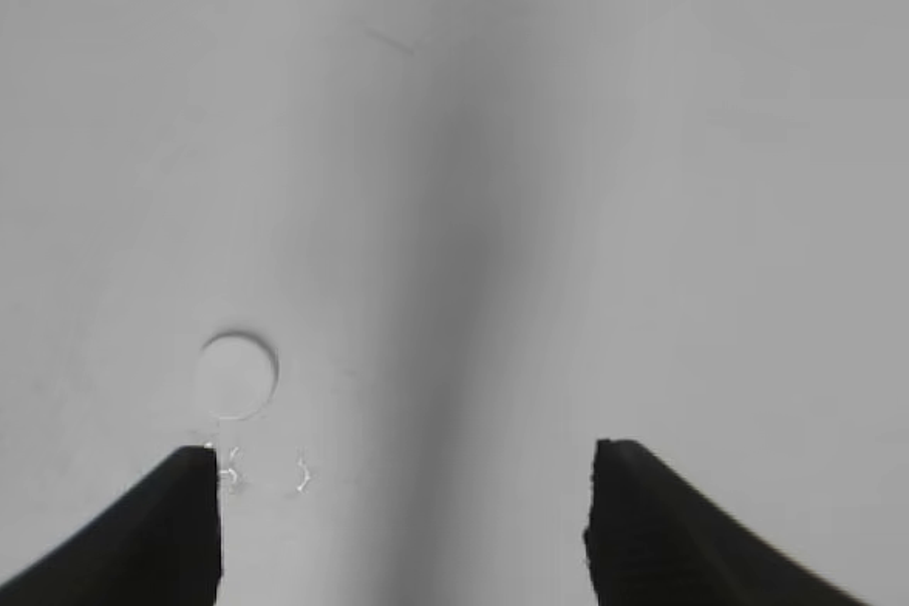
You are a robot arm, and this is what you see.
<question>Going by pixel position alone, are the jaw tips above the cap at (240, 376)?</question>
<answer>no</answer>
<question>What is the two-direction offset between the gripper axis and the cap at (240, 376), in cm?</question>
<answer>left: 7.6 cm, then down: 8.9 cm</answer>
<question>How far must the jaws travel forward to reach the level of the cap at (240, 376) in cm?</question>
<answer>around 22.1 cm</answer>
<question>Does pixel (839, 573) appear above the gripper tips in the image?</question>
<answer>no</answer>
